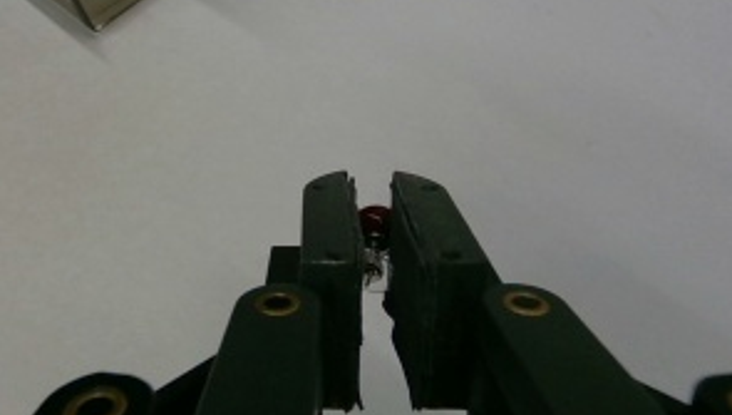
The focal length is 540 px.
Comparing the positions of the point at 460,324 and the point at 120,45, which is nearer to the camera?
the point at 460,324

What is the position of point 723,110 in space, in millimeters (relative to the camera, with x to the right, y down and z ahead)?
(129, -35, 203)

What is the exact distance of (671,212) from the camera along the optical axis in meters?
0.18

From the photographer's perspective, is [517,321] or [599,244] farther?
[599,244]

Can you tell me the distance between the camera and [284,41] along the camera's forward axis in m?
0.22

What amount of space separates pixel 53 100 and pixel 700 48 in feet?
0.85

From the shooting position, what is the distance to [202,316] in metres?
0.17

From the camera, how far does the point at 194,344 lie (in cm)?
16.2

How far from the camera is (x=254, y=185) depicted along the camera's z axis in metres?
0.19

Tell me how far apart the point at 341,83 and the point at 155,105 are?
0.243 feet

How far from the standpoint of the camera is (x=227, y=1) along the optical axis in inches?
9.23

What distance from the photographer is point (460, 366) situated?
0.08 meters

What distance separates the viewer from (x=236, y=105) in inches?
8.09

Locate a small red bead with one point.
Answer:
(370, 219)

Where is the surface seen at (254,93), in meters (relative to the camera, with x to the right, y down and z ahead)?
(-0.044, -0.045, 0.209)

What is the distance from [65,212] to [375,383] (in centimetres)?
12.2

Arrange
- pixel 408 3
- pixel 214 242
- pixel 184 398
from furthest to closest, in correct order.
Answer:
pixel 408 3, pixel 214 242, pixel 184 398

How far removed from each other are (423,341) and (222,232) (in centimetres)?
11.7
